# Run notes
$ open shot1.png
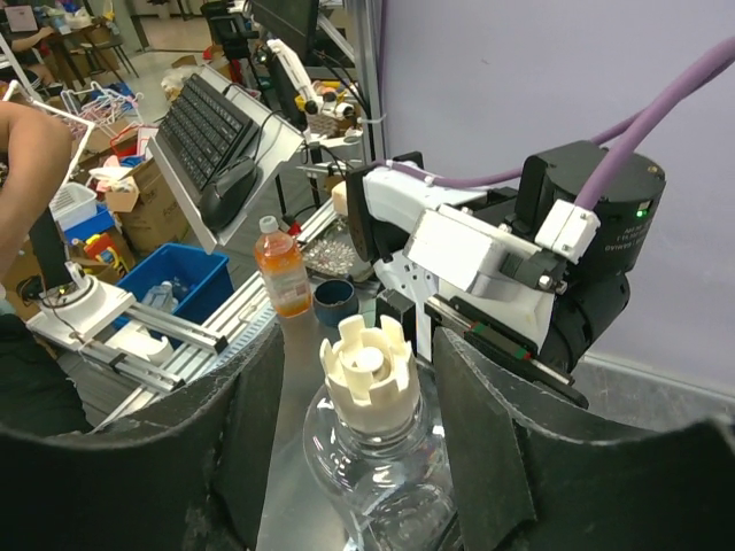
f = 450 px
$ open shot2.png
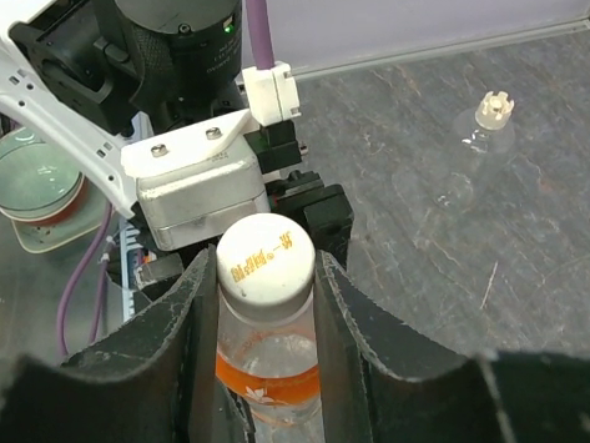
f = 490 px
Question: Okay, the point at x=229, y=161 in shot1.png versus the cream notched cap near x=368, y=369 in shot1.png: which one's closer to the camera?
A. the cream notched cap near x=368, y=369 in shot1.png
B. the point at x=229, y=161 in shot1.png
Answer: A.

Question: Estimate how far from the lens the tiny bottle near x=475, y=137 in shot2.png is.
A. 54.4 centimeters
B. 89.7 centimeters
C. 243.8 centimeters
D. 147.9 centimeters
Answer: A.

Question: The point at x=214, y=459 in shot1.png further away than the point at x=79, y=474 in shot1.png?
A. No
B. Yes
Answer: B.

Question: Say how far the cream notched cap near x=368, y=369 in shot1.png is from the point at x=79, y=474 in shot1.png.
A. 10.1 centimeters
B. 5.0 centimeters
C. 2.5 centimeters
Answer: A.

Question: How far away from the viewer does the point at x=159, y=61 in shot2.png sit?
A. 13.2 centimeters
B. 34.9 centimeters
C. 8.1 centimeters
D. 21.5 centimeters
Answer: D.

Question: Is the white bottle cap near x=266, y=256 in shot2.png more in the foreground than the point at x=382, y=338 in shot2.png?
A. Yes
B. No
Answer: B.

